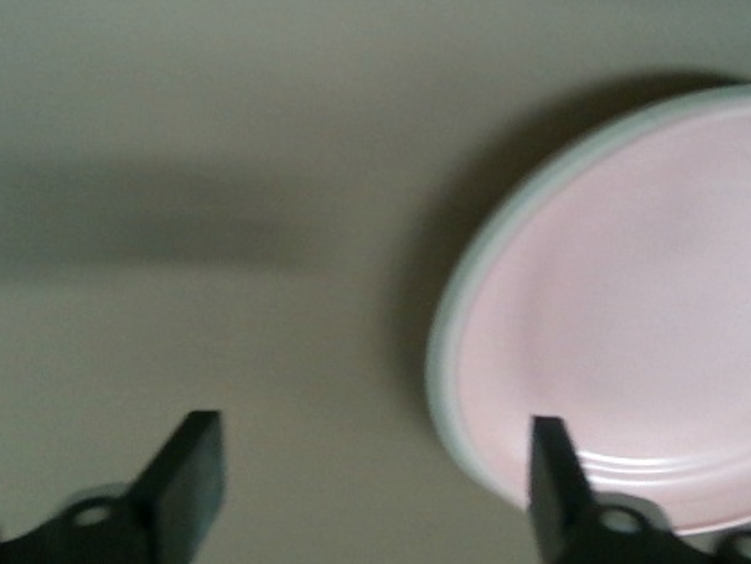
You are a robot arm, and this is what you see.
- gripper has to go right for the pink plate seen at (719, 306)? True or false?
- True.
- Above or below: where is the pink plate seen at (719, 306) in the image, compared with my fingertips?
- Above.
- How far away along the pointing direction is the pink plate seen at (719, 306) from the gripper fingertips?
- 4.1 in.
